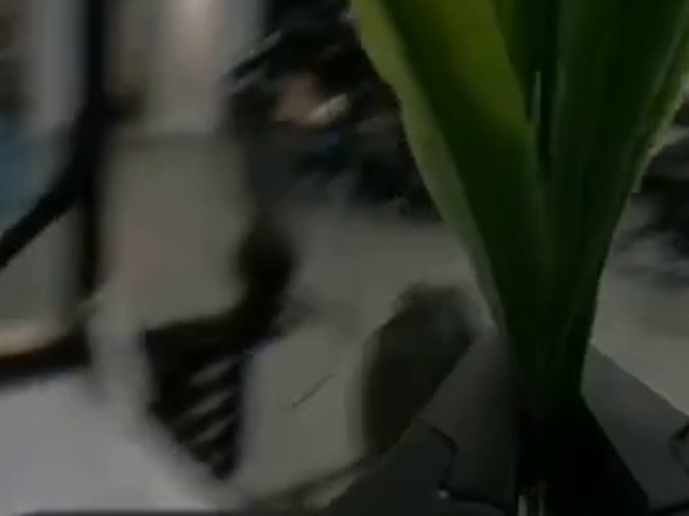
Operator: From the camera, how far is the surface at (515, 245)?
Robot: ~8.1 cm
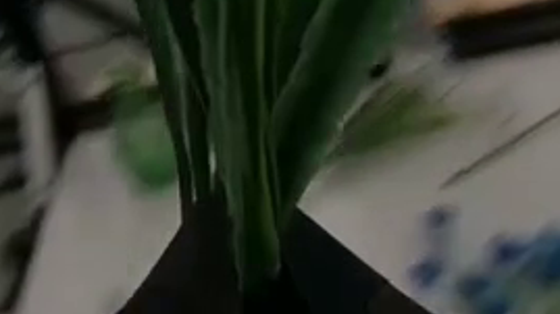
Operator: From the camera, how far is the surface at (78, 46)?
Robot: ~74.6 cm
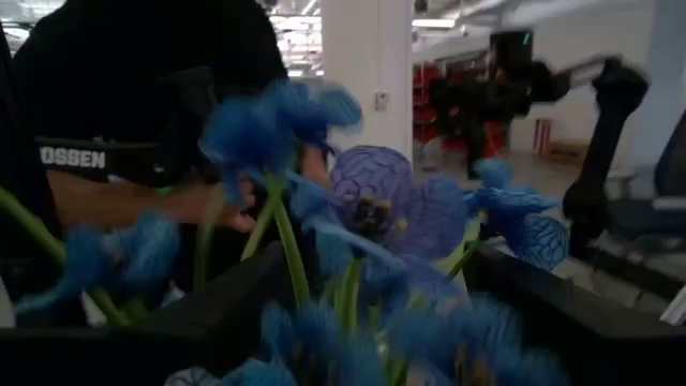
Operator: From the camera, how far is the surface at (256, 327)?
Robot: ~8.0 cm
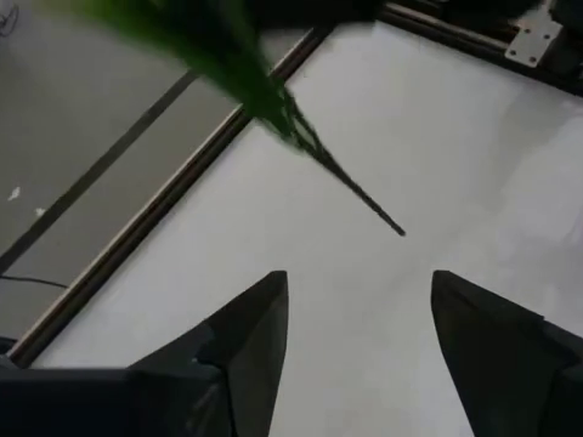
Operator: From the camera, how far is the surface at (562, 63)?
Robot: ~53.4 cm
